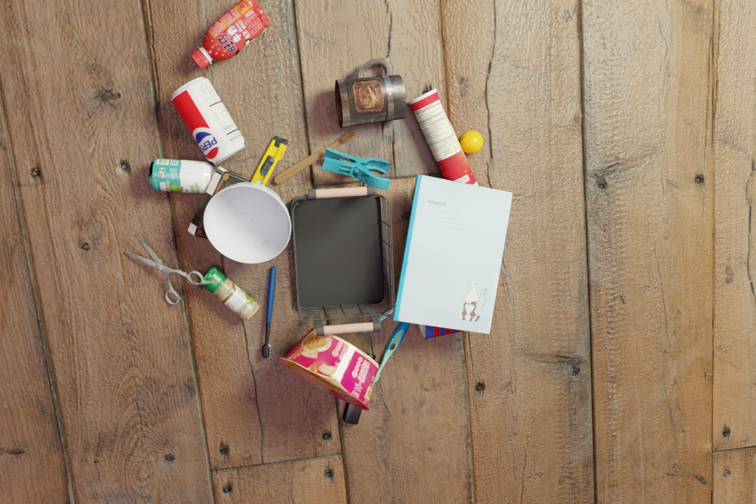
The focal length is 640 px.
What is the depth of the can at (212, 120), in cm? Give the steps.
Edges: (185, 83), (230, 157)
Actual size: about 14.4 cm
Apparent size = sqrt((230 - 185)^2 + (157 - 83)^2) = 87 px
Depth = focal length * actual size / apparent size = 640 * 14.4 / 87 = 105.9 cm
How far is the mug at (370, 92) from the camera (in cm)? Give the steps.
Edges: (335, 97), (405, 87)
Actual size: about 11.9 cm
Apparent size = sqrt((405 - 335)^2 + (97 - 87)^2) = 71 px
Depth = focal length * actual size / apparent size = 640 * 11.9 / 71 = 107.3 cm
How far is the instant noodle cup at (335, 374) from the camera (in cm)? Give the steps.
Edges: (279, 358), (369, 409)
Actual size: about 17.8 cm
Apparent size = sqrt((369 - 279)^2 + (409 - 358)^2) = 103 px
Depth = focal length * actual size / apparent size = 640 * 17.8 / 103 = 110.6 cm
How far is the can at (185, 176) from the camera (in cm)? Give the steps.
Edges: (150, 172), (212, 177)
Actual size: about 10.5 cm
Apparent size = sqrt((212 - 150)^2 + (177 - 172)^2) = 62 px
Depth = focal length * actual size / apparent size = 640 * 10.5 / 62 = 108.4 cm
